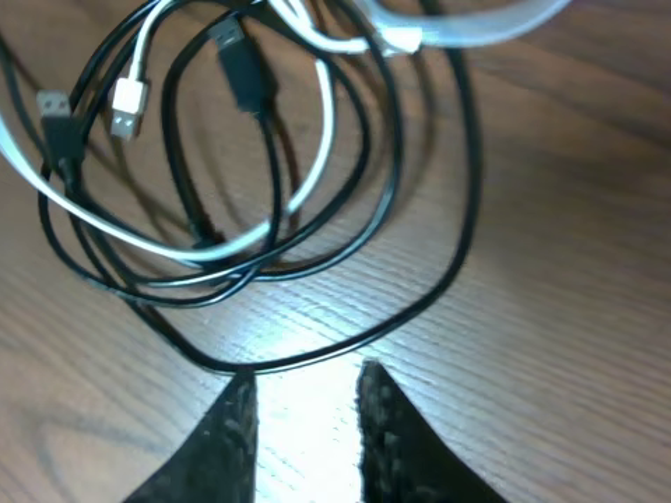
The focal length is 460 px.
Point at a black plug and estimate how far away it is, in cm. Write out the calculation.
Pixel: (253, 85)
Edges: (226, 72), (262, 58)
Span in the image = √((262 − 226)² + (72 − 58)²) = 39 px
True span ≈ 1.6 cm
Distance = focal length × true span / span in the image = 460 × 1.6 / 39 = 18.9 cm
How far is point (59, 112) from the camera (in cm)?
22.1
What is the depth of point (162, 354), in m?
0.218
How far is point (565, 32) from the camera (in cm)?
14.9
